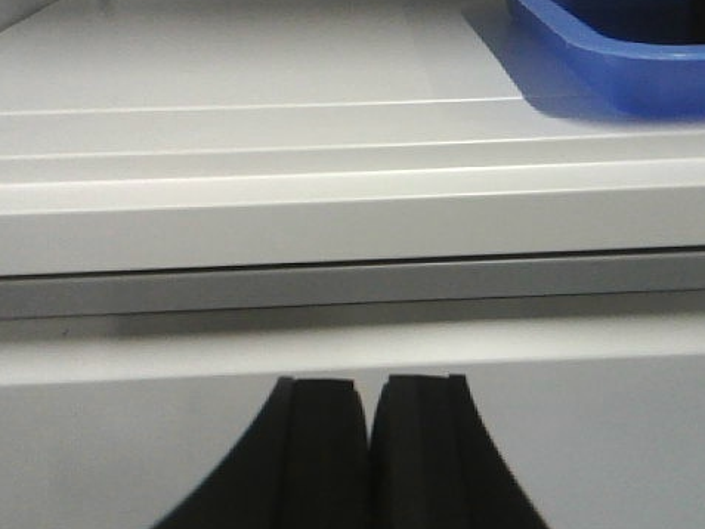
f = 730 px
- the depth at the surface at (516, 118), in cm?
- 28.1 cm.
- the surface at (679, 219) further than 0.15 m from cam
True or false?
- true
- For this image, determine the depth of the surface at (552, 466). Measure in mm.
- The depth is 289 mm.
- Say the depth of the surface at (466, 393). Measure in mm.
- Somewhere near 101 mm.
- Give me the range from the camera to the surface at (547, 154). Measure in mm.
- Its depth is about 253 mm.
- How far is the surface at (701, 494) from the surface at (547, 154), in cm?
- I'd say 15.8 cm.
